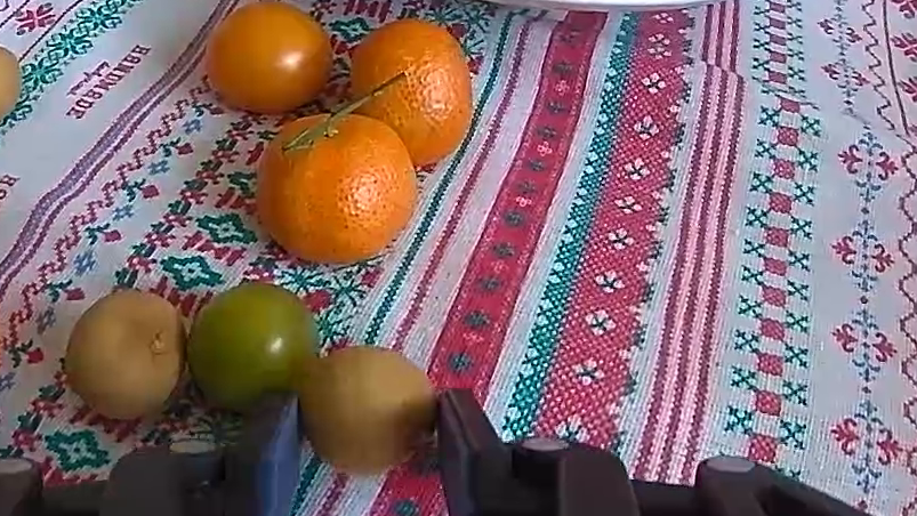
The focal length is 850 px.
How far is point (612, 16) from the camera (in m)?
0.259
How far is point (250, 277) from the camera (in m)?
0.202
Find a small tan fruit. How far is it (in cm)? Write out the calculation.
Position in the image: (366, 406)
Endpoints: (366, 346), (366, 476)
Size in pixels = 476 - 346 = 130 px
Real size ≈ 2.2 cm
Distance = focal length * real size / size in pixels = 850 * 2.2 / 130 = 14.4 cm
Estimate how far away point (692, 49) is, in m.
0.265
